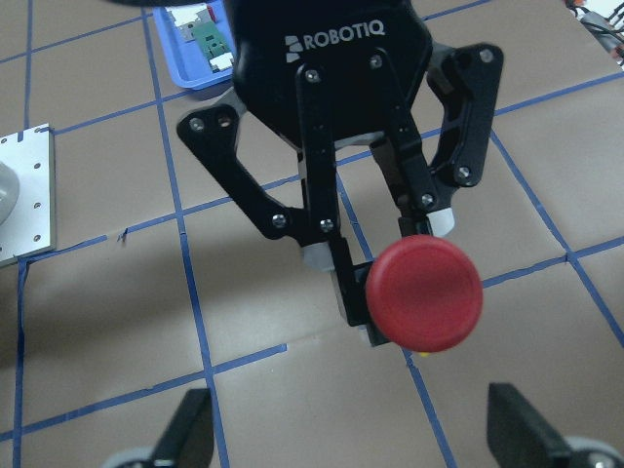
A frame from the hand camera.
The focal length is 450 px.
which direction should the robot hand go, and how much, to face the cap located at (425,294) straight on Adjust 1.0 inches right and 1.5 inches up.
